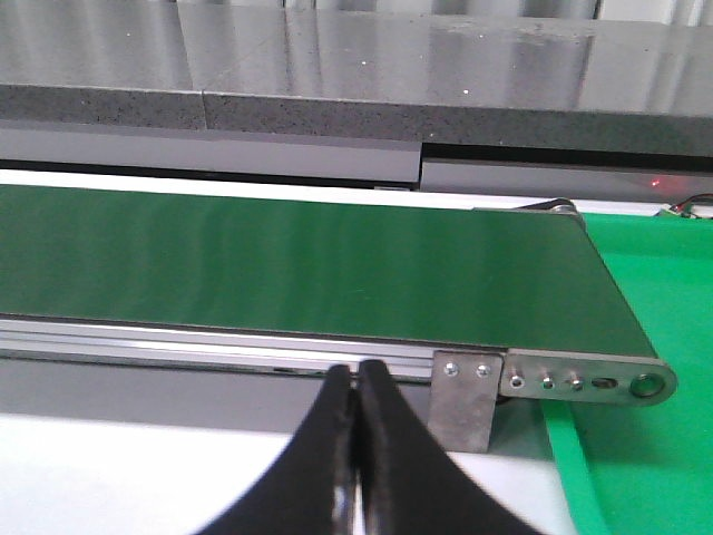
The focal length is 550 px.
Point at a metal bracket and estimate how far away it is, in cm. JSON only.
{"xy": [464, 378], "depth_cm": 27.5}
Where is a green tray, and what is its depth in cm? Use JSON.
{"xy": [635, 465], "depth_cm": 29.4}
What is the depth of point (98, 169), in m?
0.605
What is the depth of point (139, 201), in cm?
39.6
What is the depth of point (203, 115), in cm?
55.1
